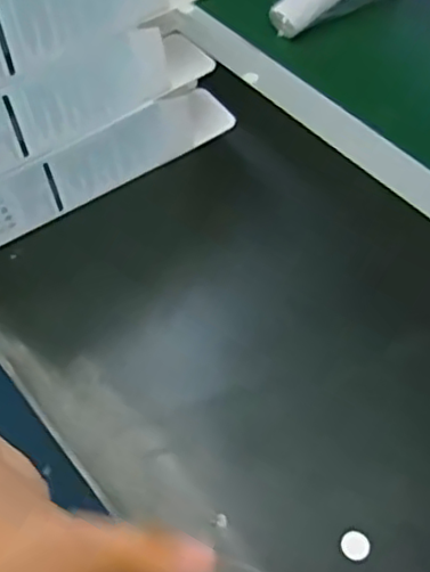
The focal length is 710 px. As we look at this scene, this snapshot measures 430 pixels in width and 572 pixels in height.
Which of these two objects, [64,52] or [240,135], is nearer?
[64,52]

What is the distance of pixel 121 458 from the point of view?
17.06 inches

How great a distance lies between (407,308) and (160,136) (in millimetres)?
229

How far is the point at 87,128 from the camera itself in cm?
50.4

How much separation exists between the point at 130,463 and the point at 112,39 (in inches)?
11.03

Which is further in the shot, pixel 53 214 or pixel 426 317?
pixel 53 214

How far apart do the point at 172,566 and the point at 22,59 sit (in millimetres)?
351

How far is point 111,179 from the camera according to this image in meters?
0.54

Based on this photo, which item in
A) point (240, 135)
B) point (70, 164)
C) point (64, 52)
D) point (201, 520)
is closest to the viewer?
point (201, 520)

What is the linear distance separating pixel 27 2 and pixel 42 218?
6.23 inches

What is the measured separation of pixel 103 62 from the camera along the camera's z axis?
48.6 centimetres

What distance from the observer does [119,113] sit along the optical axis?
1.691ft

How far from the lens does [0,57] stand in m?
0.43

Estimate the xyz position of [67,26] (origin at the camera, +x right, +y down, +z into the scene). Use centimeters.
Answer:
(-9.4, -16.5, 45.4)

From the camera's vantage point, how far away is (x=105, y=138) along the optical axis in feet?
1.70

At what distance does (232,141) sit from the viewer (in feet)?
1.92

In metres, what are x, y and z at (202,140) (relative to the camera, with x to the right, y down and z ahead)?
(-0.010, -0.118, 0.582)

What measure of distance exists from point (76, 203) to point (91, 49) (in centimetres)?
11.7

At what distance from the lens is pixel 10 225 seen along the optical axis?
0.52 metres

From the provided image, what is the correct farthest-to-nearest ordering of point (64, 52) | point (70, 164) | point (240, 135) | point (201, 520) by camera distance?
point (240, 135)
point (70, 164)
point (64, 52)
point (201, 520)

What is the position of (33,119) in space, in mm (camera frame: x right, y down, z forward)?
(-121, -111, 473)

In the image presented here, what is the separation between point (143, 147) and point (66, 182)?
0.07m
